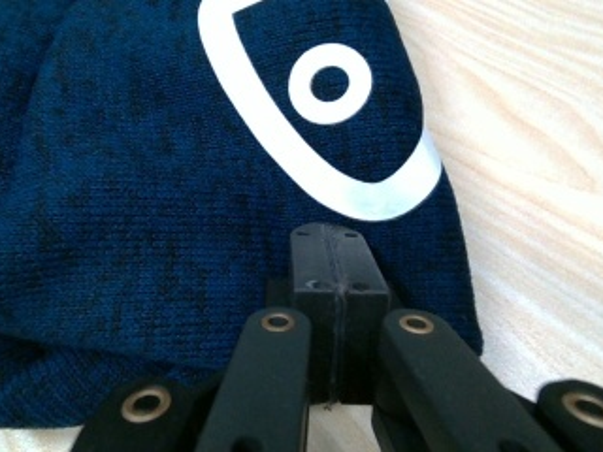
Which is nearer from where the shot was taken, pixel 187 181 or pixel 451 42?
pixel 187 181

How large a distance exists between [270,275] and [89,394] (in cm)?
4.9

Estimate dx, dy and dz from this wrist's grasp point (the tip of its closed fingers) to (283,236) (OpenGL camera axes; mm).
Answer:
(-8, 4, -2)

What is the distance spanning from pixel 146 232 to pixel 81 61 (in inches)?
4.00

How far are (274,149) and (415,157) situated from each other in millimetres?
45

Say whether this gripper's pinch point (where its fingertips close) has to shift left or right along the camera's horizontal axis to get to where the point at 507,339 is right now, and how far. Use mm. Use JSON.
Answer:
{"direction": "right", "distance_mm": 52}

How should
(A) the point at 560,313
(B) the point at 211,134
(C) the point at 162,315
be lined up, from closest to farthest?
(C) the point at 162,315 → (A) the point at 560,313 → (B) the point at 211,134

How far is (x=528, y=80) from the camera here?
157mm

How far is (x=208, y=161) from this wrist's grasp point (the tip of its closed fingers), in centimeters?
4.8

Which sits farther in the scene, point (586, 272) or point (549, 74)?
point (549, 74)

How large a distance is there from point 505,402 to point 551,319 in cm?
7.4

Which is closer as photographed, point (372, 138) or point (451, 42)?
point (372, 138)

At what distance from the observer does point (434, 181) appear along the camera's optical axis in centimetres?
11.2

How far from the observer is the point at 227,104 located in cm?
14.8

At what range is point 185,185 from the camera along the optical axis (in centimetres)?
12.2

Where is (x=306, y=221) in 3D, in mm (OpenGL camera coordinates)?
(1, 1, -117)

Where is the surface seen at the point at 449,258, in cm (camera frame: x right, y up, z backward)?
(3.5, -0.8, -9.8)

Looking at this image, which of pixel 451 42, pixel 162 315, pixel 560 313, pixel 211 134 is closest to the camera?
pixel 162 315

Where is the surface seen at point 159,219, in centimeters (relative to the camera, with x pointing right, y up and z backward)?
(-4.0, 0.2, -11.2)

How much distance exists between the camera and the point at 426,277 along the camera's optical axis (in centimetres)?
9.7

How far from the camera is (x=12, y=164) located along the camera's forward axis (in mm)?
144

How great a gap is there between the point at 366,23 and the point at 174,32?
0.079 meters

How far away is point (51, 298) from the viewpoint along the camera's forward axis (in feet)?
0.326

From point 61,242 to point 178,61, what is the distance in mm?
91

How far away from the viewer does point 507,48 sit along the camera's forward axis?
0.167 m

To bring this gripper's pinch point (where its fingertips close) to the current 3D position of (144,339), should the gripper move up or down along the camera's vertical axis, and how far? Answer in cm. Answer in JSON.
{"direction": "down", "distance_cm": 2.0}

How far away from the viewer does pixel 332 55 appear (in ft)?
0.467
